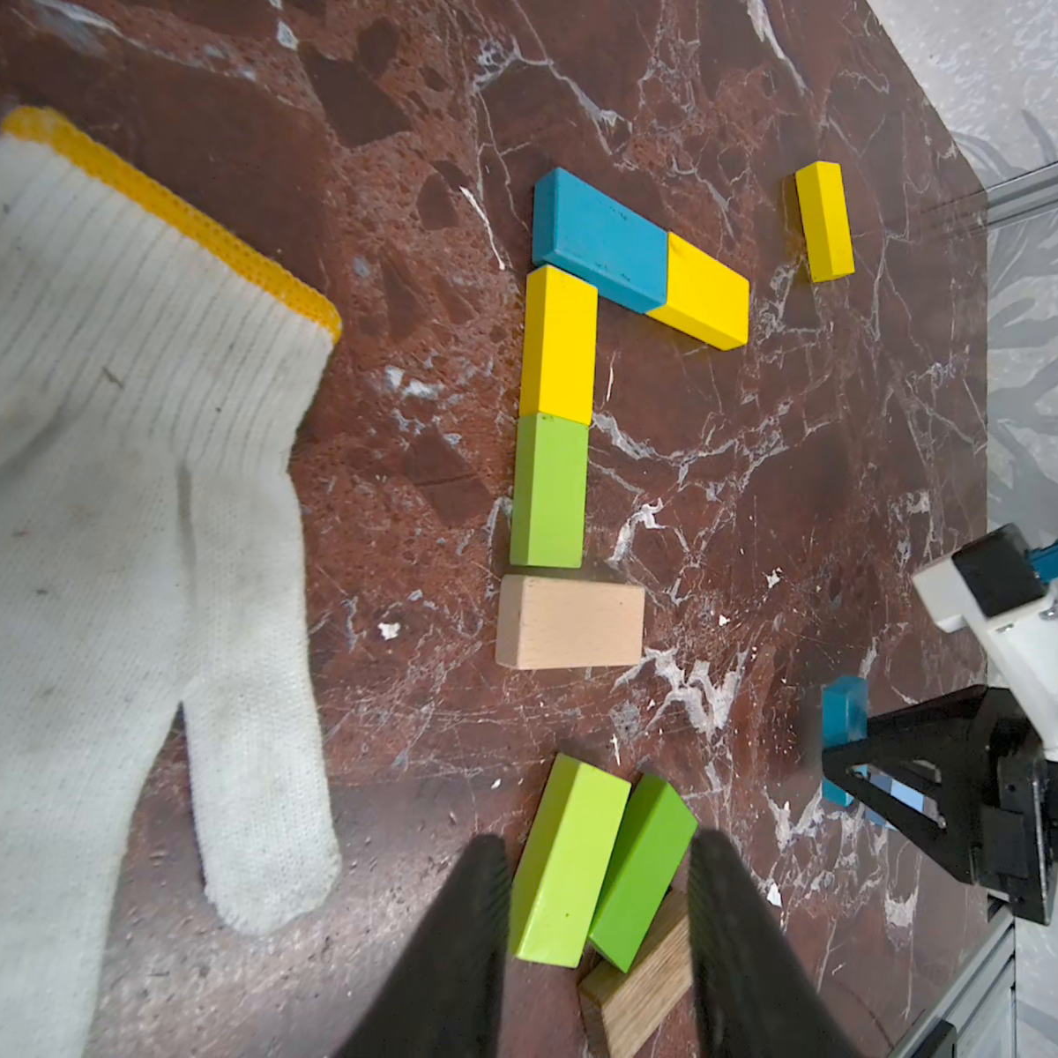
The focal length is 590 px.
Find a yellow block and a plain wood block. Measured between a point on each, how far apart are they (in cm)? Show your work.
Yellow block: pixel (559, 354), depth ≈ 21.2 cm
Plain wood block: pixel (564, 622), depth ≈ 20.9 cm
Offset across the image ≈ 8.9 cm
Depth offset = 21.2 - 20.9 = 0.3 cm
Total distance = √(offset across the image² + depth offset²) = √(8.9² + 0.3²) = 8.9 cm
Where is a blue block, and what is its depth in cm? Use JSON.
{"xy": [594, 236], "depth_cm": 22.2}
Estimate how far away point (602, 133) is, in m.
0.247
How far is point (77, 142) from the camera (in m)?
0.124
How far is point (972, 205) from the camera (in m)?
0.589
